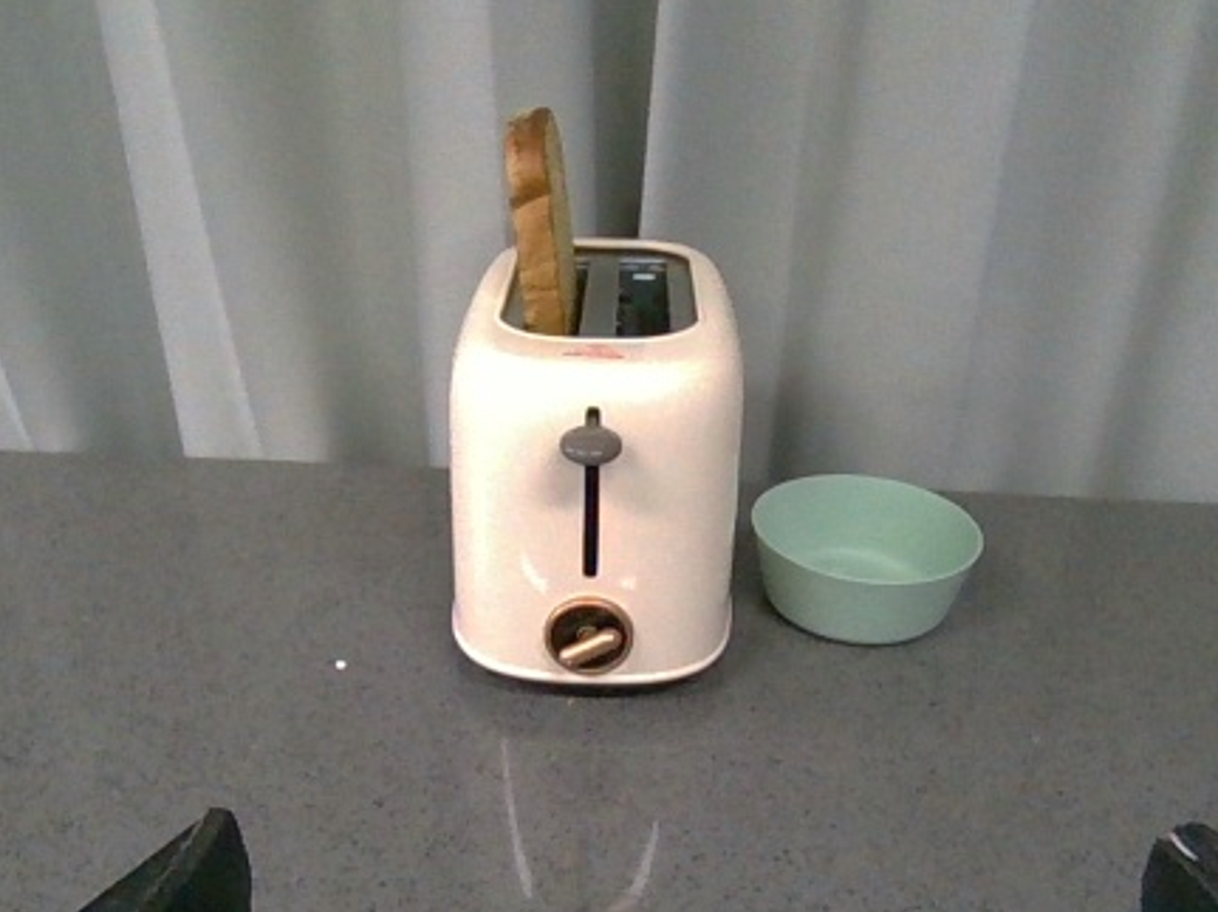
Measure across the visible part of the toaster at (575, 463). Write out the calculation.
Real size ≈ 12.2 cm
Edges: (450, 463), (736, 463)
Size in pixels = 736 - 450 = 286 px
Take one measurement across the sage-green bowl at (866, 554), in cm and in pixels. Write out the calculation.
Real size ≈ 11.1 cm
Edges: (761, 559), (976, 559)
Size in pixels = 976 - 761 = 215 px
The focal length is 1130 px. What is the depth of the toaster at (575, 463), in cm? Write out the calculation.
Depth = focal length × real size / size in pixels = 1130 × 12.2 / 286 = 48.2 cm
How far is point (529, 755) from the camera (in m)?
0.50
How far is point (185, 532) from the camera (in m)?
0.69
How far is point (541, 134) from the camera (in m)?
0.49
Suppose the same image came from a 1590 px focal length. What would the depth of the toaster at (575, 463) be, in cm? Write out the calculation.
Depth = focal length × real size / size in pixels = 1590 × 12.2 / 286 = 67.8 cm
